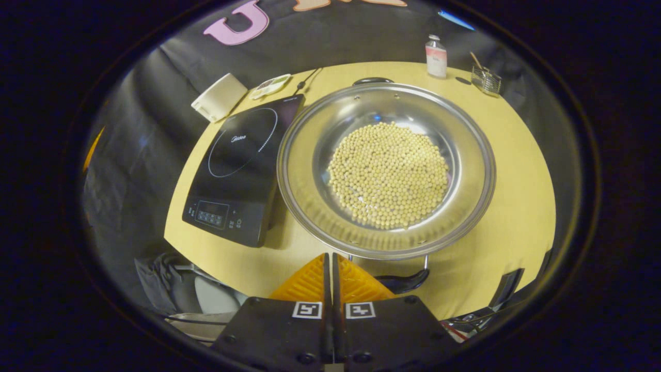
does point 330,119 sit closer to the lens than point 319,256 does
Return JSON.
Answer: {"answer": false}
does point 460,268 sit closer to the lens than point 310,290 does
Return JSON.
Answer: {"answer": false}
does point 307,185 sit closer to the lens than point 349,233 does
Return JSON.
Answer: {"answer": false}
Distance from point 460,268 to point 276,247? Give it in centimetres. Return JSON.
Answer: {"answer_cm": 27.0}
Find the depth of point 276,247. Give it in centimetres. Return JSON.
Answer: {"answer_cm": 22.9}
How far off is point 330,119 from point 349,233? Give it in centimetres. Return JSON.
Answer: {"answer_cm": 19.5}
